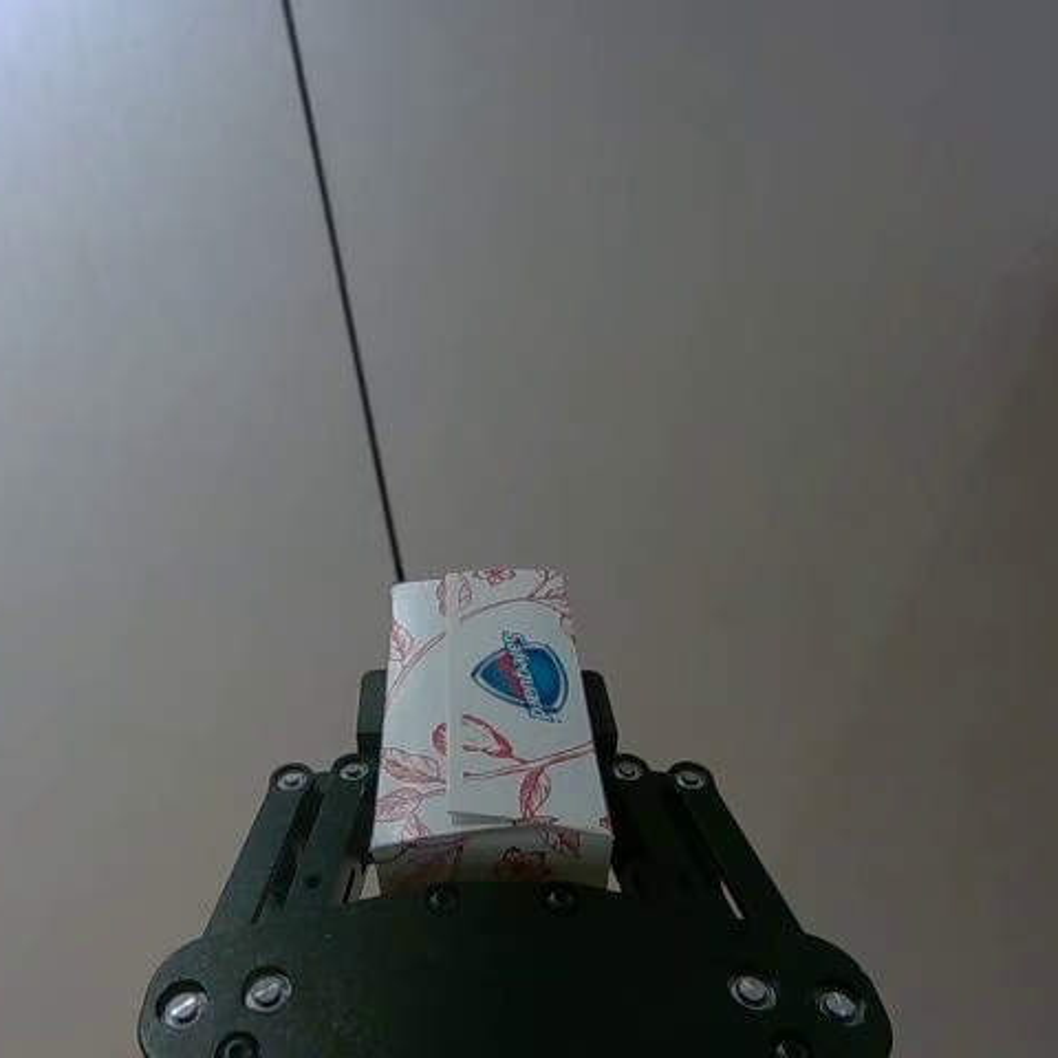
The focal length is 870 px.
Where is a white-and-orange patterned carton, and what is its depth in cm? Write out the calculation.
Location: (488, 765)
Edge pixels: (385, 731), (590, 724)
Size in the image = √((590 − 385)² + (731 − 724)²) = 205 px
Actual size ≈ 3.4 cm
Depth = focal length × actual size / size in the image = 870 × 3.4 / 205 = 14.4 cm
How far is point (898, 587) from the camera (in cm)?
46.4
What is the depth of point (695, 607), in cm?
45.7
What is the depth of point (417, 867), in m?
0.131
